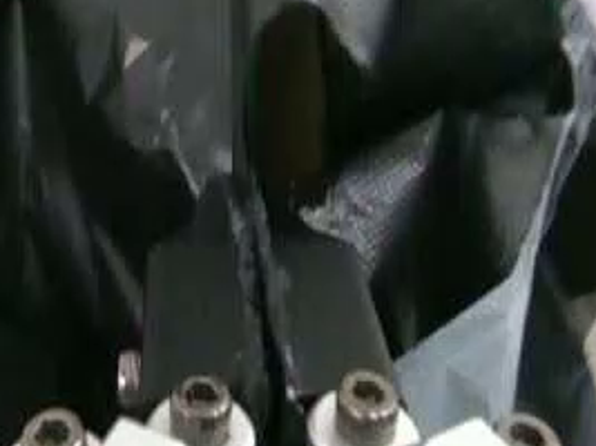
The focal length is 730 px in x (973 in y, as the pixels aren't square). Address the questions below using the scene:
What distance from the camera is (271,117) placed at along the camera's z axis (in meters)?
0.138

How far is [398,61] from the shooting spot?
0.478 feet

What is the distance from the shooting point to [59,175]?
14.7 cm

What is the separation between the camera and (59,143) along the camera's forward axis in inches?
5.73

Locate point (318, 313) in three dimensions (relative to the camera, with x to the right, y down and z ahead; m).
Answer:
(0.003, 0.010, 0.110)

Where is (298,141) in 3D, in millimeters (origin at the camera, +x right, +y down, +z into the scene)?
(0, -12, 140)

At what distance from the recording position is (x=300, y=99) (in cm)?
13.9

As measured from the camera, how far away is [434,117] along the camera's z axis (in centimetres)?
15.3

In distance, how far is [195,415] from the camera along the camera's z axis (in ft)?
0.289

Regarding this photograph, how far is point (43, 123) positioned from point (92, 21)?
0.069 feet

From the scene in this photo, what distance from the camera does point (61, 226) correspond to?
5.86 inches

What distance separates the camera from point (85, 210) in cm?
14.5

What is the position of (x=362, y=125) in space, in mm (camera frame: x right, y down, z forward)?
(12, -14, 146)

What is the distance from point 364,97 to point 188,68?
0.035m
